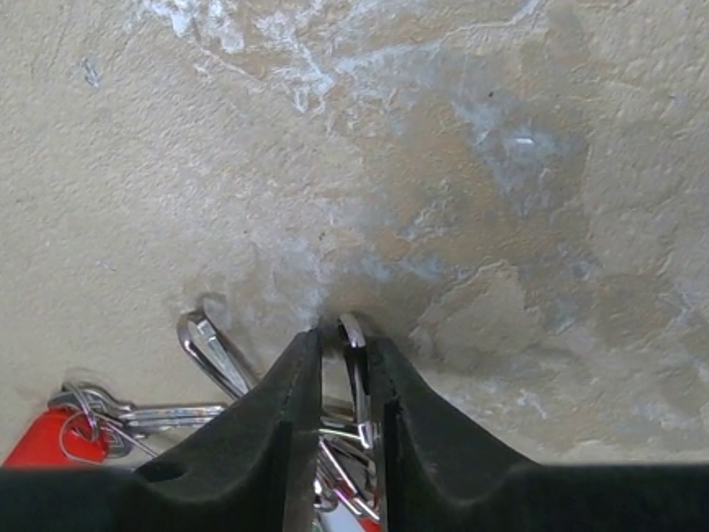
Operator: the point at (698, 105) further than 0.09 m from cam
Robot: Yes.
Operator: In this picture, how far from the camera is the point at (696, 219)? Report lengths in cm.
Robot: That's 12.5 cm.
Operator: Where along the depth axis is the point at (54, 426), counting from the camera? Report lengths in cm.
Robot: Approximately 17.6 cm.
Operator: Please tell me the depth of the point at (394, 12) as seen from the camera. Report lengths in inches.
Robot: Close to 4.6 in.
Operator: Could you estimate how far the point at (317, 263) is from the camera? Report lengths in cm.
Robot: It's about 14.3 cm away.
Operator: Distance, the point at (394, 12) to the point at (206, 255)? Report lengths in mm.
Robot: That's roughly 67 mm.
